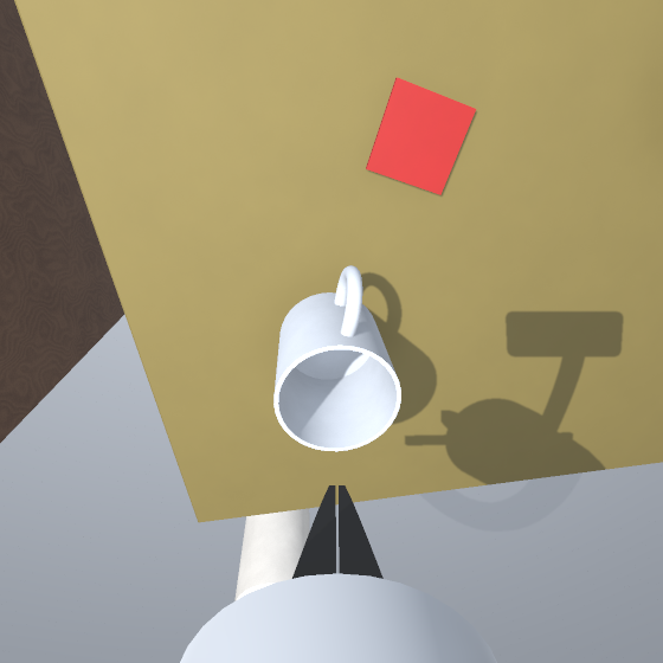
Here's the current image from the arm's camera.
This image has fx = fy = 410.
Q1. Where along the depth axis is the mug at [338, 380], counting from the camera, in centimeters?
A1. 36.2

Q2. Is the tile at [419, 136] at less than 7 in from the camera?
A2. Nope

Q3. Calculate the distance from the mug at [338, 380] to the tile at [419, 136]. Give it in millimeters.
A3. 202

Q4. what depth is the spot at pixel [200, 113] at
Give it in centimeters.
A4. 27.2

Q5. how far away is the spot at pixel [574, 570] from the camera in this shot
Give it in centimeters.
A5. 194.6

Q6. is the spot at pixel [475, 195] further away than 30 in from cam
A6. Nope

